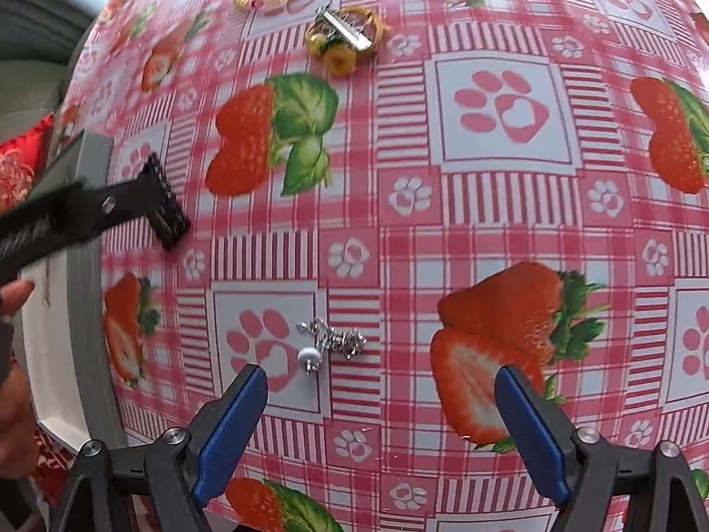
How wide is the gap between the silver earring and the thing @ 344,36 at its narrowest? 12.9 centimeters
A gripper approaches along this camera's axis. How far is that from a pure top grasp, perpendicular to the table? 17°
